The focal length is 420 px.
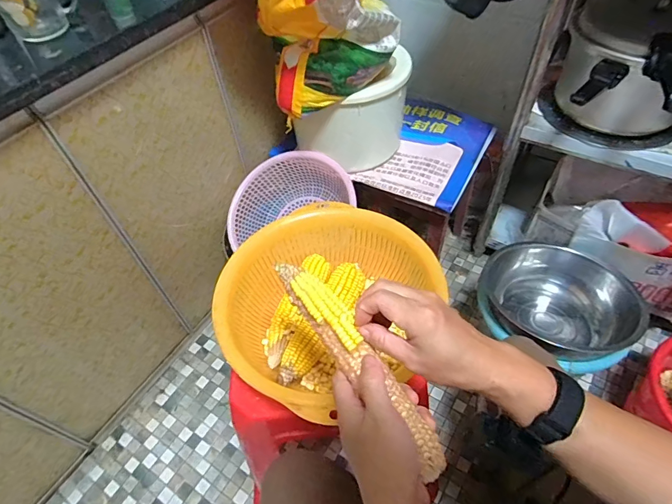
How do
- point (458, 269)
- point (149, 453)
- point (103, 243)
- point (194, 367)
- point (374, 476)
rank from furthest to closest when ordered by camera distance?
point (458, 269)
point (194, 367)
point (149, 453)
point (103, 243)
point (374, 476)

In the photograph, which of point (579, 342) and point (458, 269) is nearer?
point (579, 342)

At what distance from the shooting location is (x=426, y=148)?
3.567ft

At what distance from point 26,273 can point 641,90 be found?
1.18 metres

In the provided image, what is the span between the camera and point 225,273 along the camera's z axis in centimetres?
59.5

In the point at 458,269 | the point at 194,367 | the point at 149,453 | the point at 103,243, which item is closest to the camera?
the point at 103,243

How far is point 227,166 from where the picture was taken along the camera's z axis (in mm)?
1020

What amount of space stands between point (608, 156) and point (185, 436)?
115.7 cm

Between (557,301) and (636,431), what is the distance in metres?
0.68

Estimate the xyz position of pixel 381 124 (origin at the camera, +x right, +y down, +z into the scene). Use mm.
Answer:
(120, -339, 1119)

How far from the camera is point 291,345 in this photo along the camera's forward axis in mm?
576

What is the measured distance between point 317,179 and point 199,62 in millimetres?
374

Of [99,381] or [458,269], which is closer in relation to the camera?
[99,381]

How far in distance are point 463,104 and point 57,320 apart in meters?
1.33

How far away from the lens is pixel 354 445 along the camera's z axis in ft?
1.06

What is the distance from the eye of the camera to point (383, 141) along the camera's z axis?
1094mm

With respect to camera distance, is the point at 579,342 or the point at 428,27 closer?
the point at 579,342

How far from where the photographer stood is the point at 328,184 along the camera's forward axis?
106.9 cm

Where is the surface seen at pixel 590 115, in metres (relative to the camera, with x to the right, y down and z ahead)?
(0.553, -0.296, 0.916)

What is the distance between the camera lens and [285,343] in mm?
598

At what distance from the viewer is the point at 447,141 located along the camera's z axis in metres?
1.10

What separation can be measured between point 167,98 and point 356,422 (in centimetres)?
71.6

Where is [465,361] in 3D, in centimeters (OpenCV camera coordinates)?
(10.3, 8.6, 33.3)
